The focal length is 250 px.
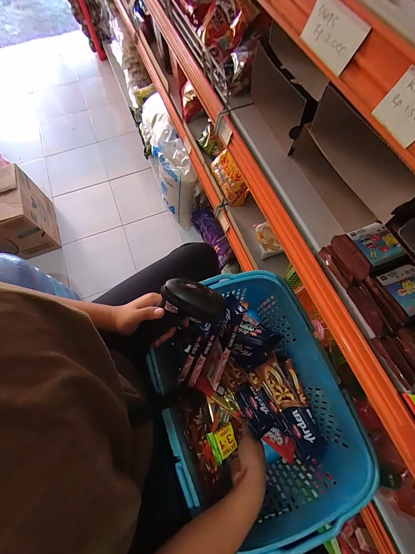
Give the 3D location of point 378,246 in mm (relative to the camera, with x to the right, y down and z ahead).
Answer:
(177, -32, 255)

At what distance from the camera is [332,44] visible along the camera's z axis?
7.00 inches

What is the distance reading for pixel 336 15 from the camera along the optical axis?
17.2cm

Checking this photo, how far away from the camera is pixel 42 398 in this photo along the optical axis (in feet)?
0.60

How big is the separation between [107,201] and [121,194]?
159 millimetres

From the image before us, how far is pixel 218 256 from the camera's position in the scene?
91.8cm

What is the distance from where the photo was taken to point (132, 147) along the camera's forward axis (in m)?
1.38

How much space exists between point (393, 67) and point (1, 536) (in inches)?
13.24

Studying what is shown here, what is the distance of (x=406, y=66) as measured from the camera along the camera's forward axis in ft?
0.47

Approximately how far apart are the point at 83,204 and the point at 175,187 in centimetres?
87.0

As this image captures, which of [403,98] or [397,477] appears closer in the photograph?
[403,98]

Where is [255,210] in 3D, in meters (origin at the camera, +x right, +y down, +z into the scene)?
(0.122, -0.169, 0.624)

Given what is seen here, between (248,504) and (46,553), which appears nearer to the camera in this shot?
(46,553)

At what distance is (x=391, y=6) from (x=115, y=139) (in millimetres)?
1655

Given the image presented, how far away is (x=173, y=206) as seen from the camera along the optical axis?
1006mm

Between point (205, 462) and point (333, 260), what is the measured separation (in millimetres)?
402

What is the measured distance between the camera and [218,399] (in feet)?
1.62

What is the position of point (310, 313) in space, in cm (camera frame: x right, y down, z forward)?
(20.9, 7.4, 50.0)

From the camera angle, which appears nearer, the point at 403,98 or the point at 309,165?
the point at 403,98

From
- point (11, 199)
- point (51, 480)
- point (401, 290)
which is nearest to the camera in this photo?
point (51, 480)

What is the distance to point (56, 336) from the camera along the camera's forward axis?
9.17 inches

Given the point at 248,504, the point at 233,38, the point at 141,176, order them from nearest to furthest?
the point at 248,504 → the point at 233,38 → the point at 141,176
